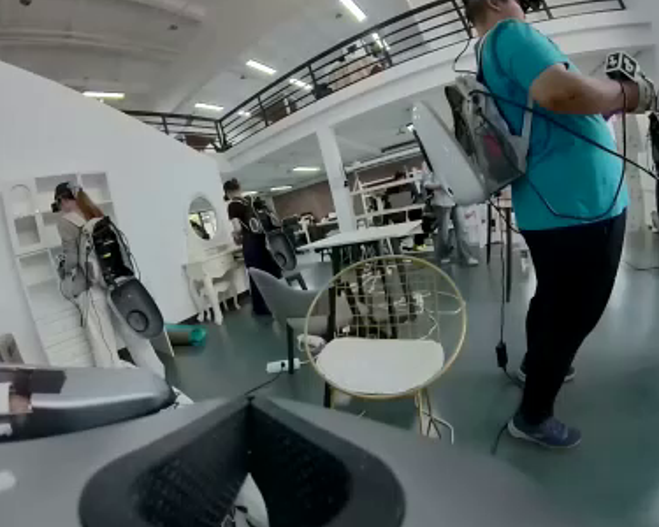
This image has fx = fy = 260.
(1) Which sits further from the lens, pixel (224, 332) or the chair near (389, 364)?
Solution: pixel (224, 332)
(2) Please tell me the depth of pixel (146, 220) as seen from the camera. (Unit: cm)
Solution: 217.8 cm
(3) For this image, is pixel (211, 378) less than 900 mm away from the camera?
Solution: no
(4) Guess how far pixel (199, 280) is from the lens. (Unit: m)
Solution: 2.534 m
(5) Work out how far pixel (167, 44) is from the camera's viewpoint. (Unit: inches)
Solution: 162.5 in
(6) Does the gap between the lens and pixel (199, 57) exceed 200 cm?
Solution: yes
